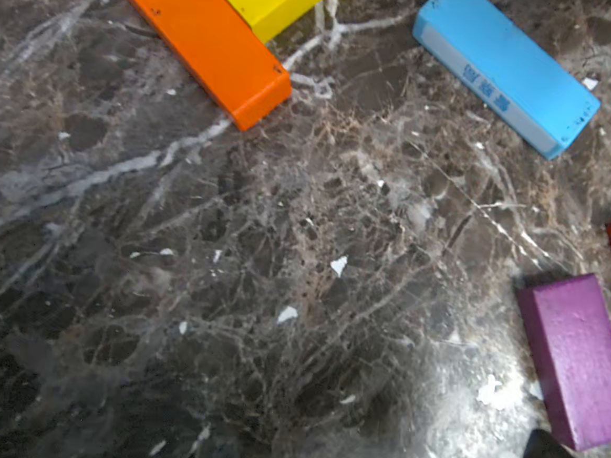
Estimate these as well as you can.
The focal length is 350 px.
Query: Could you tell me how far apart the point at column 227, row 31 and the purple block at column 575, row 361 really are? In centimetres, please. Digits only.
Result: 18.8
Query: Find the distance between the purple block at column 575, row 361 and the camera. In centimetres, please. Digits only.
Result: 11.9
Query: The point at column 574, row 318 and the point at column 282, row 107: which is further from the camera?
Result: point at column 282, row 107
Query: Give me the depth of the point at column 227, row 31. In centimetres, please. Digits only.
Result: 15.9
